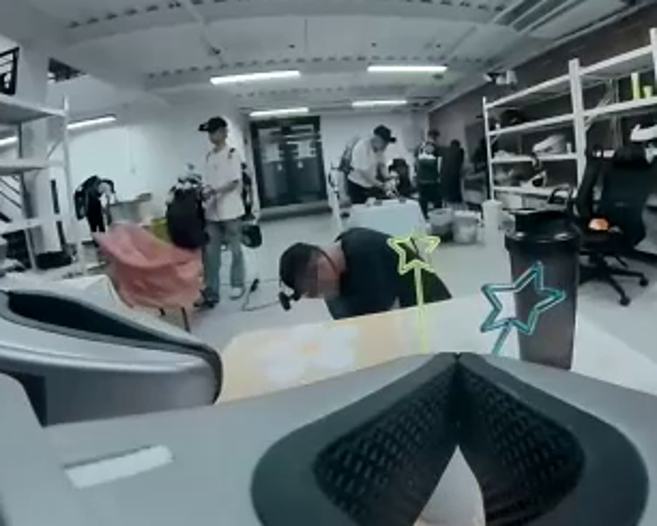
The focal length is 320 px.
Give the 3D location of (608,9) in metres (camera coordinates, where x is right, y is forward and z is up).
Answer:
(2.502, 1.698, 2.425)

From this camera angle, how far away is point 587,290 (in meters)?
1.86

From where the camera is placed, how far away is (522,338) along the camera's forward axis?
0.36 m

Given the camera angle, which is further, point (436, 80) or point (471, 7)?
point (436, 80)

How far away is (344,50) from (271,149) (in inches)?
85.04

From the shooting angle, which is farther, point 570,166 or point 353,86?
point 353,86

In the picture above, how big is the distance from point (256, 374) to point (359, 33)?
14.167 feet

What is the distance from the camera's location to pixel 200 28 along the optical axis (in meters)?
3.35

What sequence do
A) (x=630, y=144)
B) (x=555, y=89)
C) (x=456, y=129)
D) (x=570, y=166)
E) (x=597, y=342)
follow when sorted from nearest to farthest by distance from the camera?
(x=597, y=342) → (x=630, y=144) → (x=555, y=89) → (x=570, y=166) → (x=456, y=129)

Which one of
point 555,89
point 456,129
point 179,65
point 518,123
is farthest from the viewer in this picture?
point 456,129

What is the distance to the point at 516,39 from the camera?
325.6 cm

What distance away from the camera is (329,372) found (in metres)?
0.50

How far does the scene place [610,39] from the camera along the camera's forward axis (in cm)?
193.4

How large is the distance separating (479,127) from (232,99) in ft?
14.29

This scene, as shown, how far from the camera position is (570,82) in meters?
2.28

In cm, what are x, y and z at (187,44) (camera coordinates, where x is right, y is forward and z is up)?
(-199.0, 374.3, 258.3)

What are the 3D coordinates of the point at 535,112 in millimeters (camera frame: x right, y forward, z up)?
(2675, 3418, 1994)

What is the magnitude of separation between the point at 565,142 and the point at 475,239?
5.393ft

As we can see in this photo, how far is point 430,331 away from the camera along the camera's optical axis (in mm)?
540

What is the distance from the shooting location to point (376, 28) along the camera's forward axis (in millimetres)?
3419

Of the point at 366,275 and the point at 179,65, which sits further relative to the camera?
the point at 179,65

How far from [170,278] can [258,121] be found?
3901 mm

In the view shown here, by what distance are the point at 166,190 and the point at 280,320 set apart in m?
4.44
